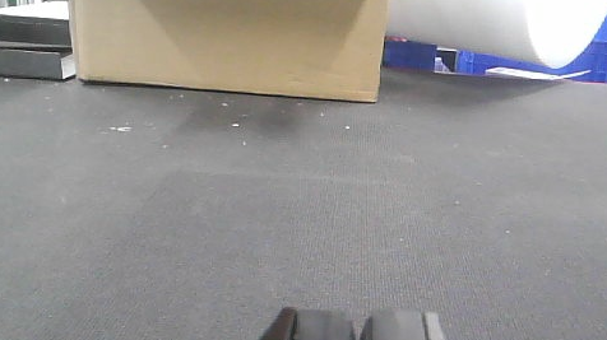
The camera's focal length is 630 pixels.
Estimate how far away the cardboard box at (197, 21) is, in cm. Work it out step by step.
True span ~ 44.4 cm
Edges: (72, 21), (385, 21)
Apparent span = 385 - 72 = 313 px
Depth = focal length * true span / apparent span = 630 * 44.4 / 313 = 89.4 cm
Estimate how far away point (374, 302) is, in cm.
40.9
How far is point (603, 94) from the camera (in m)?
1.20
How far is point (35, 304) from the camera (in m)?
0.37
